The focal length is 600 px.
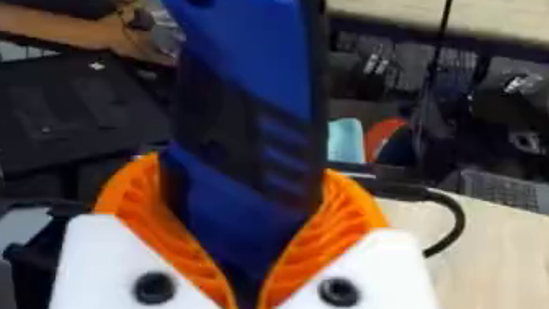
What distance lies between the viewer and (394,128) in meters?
1.033

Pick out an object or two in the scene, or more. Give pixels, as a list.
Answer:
- screwdriver (245, 120)

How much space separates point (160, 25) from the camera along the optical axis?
139.3cm

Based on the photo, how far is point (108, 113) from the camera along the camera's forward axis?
0.903 metres

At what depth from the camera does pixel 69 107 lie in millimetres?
906

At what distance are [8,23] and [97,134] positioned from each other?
0.882m

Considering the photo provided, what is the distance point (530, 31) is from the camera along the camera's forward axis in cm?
192.2

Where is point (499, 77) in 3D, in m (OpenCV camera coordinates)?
(0.951, -0.330, 2.601)

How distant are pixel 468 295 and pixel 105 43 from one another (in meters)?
1.096

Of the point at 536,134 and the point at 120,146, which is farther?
the point at 536,134

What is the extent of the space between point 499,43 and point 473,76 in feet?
2.983

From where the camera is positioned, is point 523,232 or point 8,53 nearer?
point 523,232

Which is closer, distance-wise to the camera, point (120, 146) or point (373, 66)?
point (120, 146)

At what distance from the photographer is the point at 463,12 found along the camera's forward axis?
2042mm

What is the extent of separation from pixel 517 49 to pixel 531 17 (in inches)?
10.62

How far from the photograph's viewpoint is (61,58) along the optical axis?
41.82 inches

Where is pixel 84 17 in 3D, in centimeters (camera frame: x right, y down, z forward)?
(-53.3, -38.4, 162.1)

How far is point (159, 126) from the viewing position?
0.884 metres
